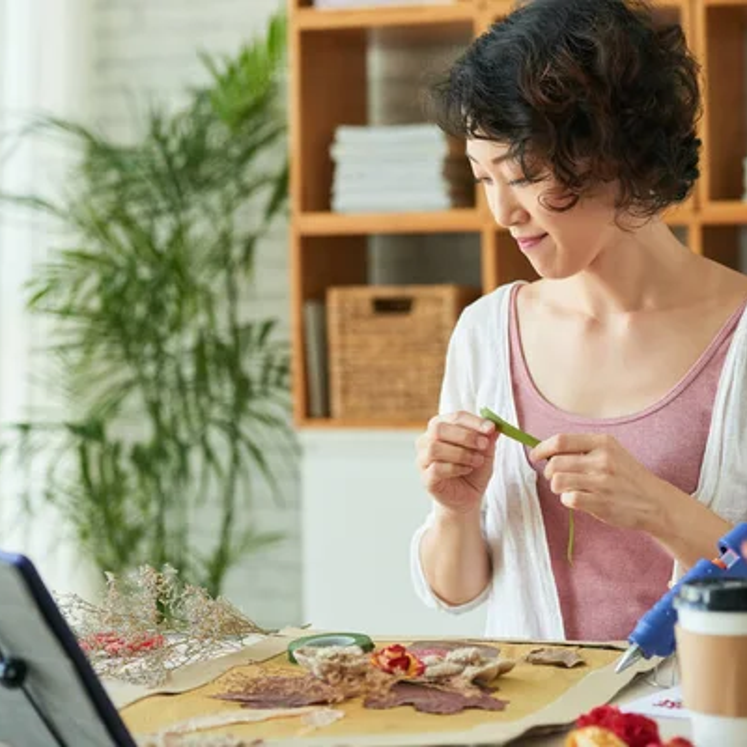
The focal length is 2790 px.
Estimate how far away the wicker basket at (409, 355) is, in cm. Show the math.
Opposite edges: (326, 294), (476, 294)
Physical span ≈ 22.8 cm
Apparent span = 476 - 326 = 150 px
Depth = focal length * physical span / apparent span = 2790 * 22.8 / 150 = 424.1 cm
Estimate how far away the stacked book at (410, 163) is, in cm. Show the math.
Opposite edges: (332, 174), (471, 171)
Physical span ≈ 21.1 cm
Apparent span = sqrt((471 - 332)^2 + (174 - 171)^2) = 139 px
Depth = focal length * physical span / apparent span = 2790 * 21.1 / 139 = 423.5 cm
